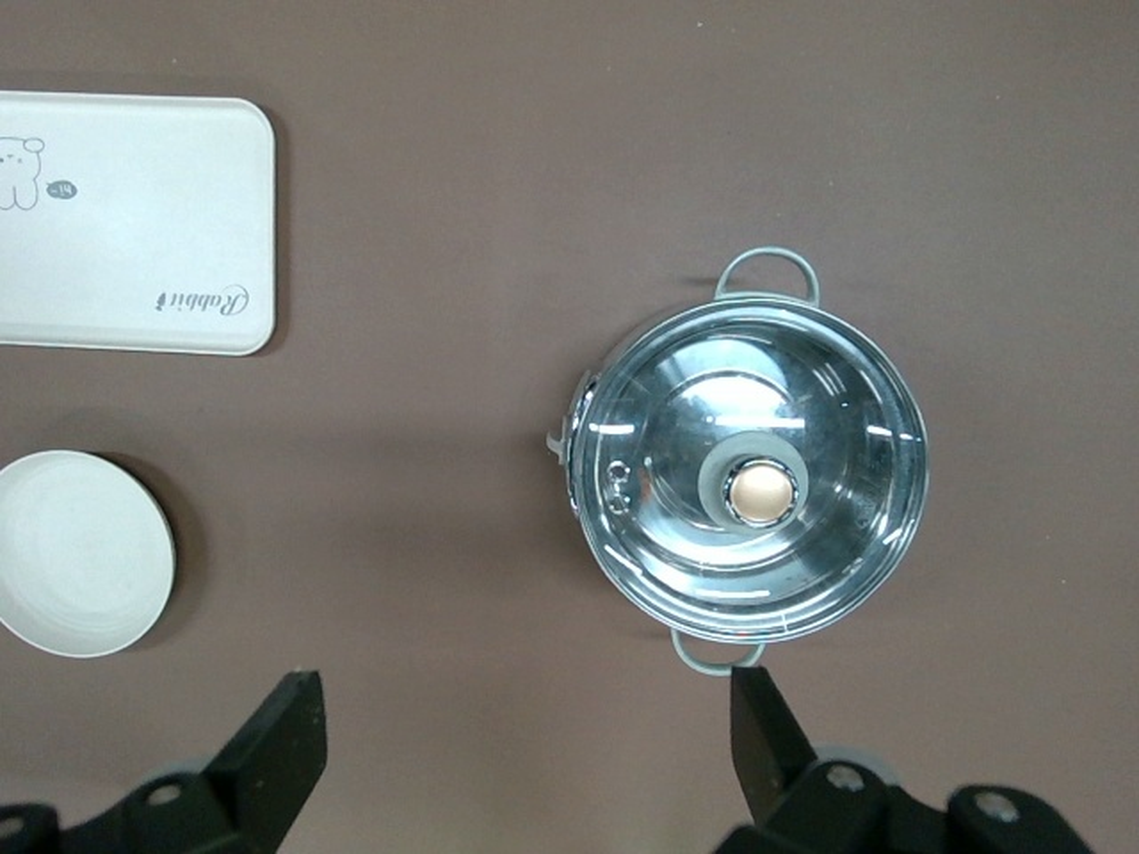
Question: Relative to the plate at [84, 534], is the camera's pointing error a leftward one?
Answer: no

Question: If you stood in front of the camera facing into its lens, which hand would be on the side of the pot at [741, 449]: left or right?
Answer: left

